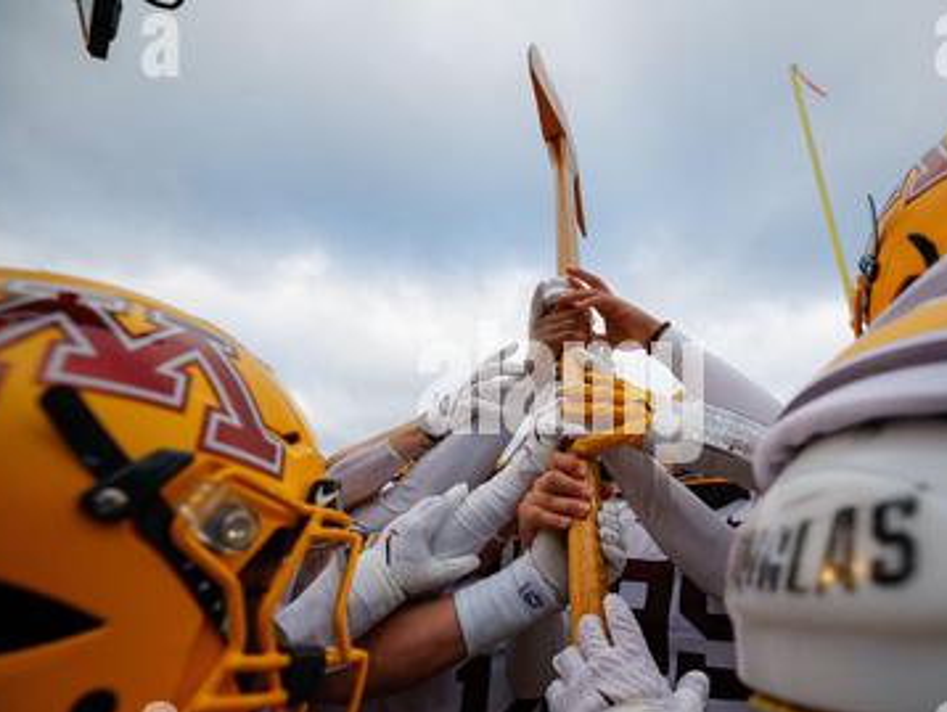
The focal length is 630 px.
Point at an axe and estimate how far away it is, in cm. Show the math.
Position in the image: (567, 258)
Edge pixels: (535, 51), (572, 633)
Size in the image = sqrt((572 - 535)^2 + (633 - 51)^2) = 583 px
Actual size ≈ 108.3 cm
Depth = focal length * actual size / size in the image = 630 * 108.3 / 583 = 117.0 cm
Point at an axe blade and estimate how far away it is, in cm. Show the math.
Position in the image: (556, 128)
Edge pixels: (530, 46), (585, 234)
Size in the image = sqrt((585 - 530)^2 + (234 - 46)^2) = 196 px
Actual size ≈ 39.4 cm
Depth = focal length * actual size / size in the image = 630 * 39.4 / 196 = 126.6 cm
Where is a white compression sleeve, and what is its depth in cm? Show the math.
Position in the image: (720, 408)
Edge pixels: (670, 326), (752, 488)
Size in the image = sqrt((752 - 670)^2 + (488 - 326)^2) = 182 px
Actual size ≈ 29.6 cm
Depth = focal length * actual size / size in the image = 630 * 29.6 / 182 = 102.5 cm
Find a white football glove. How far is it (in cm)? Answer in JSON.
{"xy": [622, 710], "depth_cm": 64.0}
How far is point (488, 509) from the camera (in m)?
0.878
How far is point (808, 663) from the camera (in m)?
0.415
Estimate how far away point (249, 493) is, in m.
0.556
